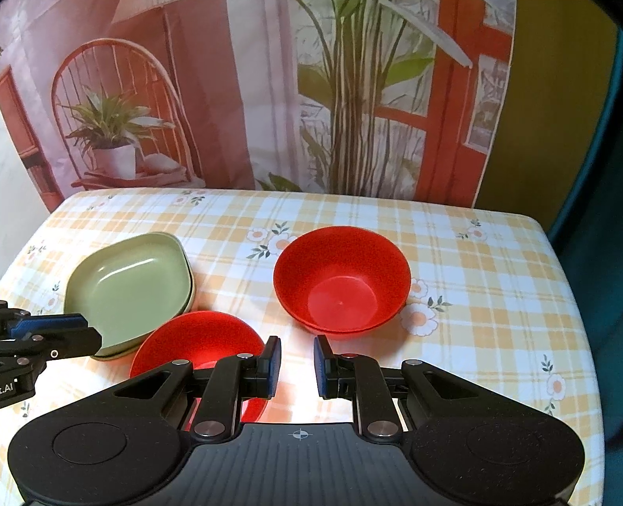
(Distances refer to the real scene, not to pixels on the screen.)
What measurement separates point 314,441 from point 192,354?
21.4 cm

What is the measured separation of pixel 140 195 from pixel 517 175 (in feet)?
2.14

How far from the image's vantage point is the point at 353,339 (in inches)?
10.21

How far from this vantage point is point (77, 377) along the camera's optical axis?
0.22 m

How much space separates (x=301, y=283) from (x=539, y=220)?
1.603 feet

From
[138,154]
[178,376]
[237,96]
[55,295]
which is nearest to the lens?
[178,376]

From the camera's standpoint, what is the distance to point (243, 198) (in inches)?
16.96

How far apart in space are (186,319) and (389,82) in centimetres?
37.5

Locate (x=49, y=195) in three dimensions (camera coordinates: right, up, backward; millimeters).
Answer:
(-846, 208, -659)

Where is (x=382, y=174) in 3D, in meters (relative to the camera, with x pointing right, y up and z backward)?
(0.112, 0.125, -0.448)

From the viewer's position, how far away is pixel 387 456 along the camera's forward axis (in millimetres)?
46

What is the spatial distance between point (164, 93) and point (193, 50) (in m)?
0.10

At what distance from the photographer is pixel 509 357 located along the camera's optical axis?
0.756 feet

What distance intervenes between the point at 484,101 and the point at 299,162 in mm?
313

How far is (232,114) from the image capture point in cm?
43.4

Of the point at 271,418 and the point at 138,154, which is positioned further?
the point at 138,154

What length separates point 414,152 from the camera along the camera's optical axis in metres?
0.40

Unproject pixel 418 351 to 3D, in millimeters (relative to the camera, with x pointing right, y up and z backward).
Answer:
(99, -89, -246)

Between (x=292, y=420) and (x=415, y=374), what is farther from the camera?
(x=292, y=420)

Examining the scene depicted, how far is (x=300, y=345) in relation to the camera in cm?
25.7

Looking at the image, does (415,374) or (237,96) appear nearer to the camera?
(415,374)

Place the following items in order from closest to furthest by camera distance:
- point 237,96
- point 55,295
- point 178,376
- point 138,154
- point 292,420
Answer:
1. point 178,376
2. point 292,420
3. point 55,295
4. point 237,96
5. point 138,154

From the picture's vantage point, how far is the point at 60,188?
24.80 inches
